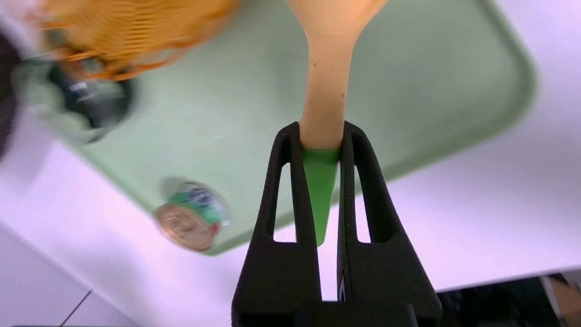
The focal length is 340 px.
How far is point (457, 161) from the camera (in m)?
0.23
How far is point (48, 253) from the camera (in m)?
0.65
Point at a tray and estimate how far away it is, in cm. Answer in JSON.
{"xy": [442, 77], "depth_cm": 20.3}
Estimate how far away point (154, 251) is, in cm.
48.1
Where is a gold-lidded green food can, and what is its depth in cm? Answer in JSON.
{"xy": [193, 215], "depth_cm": 32.5}
